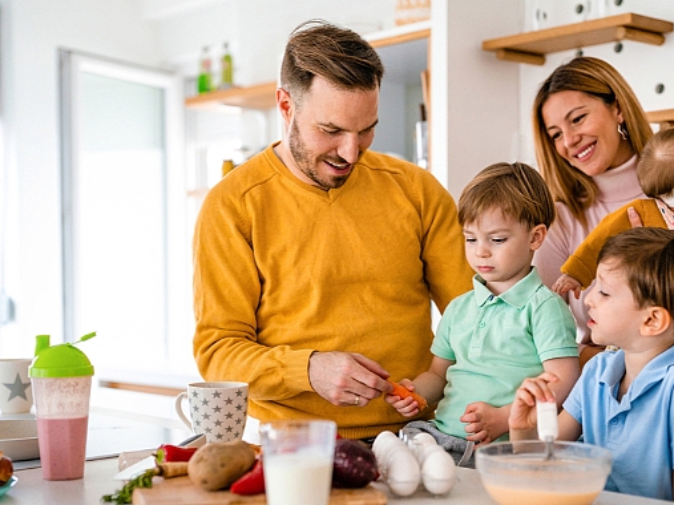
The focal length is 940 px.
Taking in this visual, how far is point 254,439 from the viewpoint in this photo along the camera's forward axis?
5.66ft

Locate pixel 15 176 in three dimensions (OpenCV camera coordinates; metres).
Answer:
(-1.67, -0.40, 4.90)

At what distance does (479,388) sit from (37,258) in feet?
12.1

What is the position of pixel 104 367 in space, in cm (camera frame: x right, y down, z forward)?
(-111, 55, 452)

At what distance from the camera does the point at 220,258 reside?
1.81 meters

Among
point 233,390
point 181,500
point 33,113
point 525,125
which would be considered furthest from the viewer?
point 33,113

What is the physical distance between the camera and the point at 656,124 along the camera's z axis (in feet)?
9.97

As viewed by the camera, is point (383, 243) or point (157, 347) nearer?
point (383, 243)

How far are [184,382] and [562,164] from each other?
2219 millimetres

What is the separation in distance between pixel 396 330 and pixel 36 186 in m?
3.53

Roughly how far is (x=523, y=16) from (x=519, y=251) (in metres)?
1.98

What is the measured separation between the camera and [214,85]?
5.12 m

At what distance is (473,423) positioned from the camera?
5.36 feet

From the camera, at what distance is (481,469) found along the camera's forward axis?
3.61 ft

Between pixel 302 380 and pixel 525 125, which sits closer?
pixel 302 380

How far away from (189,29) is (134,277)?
58.0 inches

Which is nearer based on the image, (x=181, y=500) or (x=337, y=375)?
(x=181, y=500)

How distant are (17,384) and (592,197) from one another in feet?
4.42

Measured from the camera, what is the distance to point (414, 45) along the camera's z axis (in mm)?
3436

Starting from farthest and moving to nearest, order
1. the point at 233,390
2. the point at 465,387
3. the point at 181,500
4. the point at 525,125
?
the point at 525,125 → the point at 465,387 → the point at 233,390 → the point at 181,500

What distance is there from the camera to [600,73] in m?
2.12

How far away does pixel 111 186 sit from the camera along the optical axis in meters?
5.41

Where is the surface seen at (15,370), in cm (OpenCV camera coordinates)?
(-69, 25, 202)
